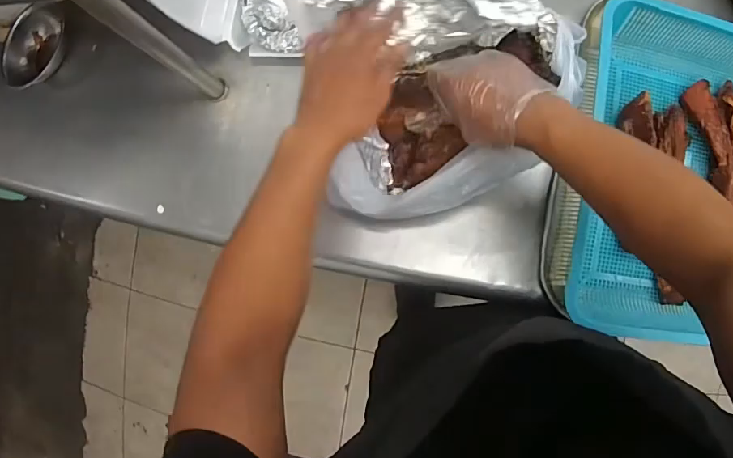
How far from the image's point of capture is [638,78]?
1.854 feet

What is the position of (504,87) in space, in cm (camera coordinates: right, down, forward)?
(12.7, -13.2, 43.8)

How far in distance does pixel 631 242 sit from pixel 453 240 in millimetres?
278

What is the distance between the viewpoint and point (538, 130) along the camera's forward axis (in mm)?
401

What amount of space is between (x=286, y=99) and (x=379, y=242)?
0.225 m

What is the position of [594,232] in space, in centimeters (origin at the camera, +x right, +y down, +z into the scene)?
(23.9, 0.6, 48.7)

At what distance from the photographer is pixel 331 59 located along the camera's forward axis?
474 millimetres

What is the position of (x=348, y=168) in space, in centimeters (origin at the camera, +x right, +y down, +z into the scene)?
(-2.1, -6.8, 56.7)

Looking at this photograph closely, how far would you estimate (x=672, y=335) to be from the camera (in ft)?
1.522

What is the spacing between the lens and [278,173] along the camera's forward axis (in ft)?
1.441

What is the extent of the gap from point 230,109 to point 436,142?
29.1 centimetres

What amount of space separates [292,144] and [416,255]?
246mm

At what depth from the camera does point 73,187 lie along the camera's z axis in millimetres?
680

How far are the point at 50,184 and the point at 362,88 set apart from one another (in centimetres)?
56.1

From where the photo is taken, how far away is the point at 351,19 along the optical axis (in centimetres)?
51.4

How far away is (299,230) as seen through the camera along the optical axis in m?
0.424

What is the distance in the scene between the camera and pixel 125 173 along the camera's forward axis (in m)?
0.671
